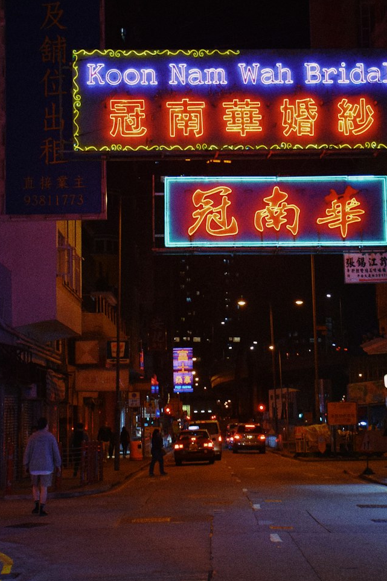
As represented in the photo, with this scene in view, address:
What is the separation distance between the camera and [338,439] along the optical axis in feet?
179

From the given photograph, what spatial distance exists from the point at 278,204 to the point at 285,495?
8113mm

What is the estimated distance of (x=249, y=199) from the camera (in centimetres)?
2013

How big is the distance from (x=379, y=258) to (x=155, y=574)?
23.1 metres

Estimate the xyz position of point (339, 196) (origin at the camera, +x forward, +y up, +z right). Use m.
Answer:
(20.14, 1.93, 3.00)

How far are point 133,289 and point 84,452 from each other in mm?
50116

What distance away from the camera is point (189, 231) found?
20.0 m

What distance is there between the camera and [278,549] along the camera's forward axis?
14.2 meters

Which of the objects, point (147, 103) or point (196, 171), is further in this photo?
point (196, 171)

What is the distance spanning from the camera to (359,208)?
20.2m

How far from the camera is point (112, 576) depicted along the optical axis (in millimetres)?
12204

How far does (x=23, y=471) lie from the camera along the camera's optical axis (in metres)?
33.3

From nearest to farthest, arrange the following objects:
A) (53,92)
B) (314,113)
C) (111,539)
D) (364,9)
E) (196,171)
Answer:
(111,539) → (314,113) → (53,92) → (196,171) → (364,9)

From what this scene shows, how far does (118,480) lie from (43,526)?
14.0 meters

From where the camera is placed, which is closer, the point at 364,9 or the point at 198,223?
the point at 198,223

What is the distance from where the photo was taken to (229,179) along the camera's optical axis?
2020cm

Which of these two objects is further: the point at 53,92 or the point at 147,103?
the point at 53,92

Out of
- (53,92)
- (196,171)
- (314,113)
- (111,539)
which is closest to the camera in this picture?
(111,539)

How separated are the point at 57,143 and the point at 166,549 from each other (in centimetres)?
1117

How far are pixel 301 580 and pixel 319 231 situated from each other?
9844 millimetres

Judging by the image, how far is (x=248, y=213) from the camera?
2010cm

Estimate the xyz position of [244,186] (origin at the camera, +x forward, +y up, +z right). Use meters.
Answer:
(20.17, 2.14, 1.04)

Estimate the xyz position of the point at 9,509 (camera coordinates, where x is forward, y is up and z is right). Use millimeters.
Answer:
(23003, -5011, -4204)
